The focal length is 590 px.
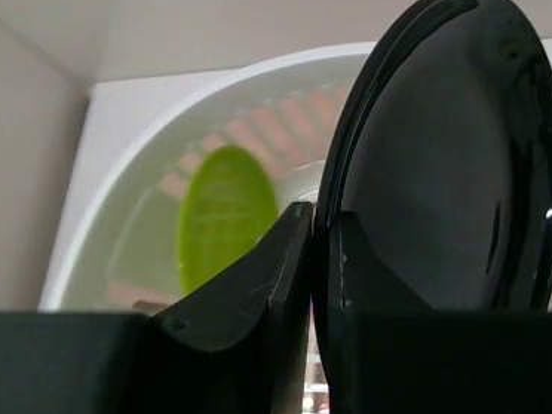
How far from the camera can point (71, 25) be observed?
58.2 centimetres

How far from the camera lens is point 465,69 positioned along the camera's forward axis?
0.165 metres

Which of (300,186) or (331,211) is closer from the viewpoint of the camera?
(331,211)

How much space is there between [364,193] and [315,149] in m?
0.348

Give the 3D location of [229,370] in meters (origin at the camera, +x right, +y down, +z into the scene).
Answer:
(-0.004, 0.013, 0.049)

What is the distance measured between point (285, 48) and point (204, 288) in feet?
1.665

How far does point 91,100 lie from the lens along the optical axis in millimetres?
679

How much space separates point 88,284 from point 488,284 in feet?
0.981

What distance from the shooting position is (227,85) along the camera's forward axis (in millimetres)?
403

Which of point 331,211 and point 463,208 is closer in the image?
point 331,211

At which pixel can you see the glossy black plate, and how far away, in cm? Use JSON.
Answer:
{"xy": [450, 178], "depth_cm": 16.9}

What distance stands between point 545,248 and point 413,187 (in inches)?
3.03

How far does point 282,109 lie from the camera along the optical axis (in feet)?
1.421

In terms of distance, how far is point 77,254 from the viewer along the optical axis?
404mm

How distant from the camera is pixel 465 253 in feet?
0.583

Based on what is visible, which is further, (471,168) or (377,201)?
(471,168)

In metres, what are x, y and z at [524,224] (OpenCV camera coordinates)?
(0.087, 0.006, 0.197)

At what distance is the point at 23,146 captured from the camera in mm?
625
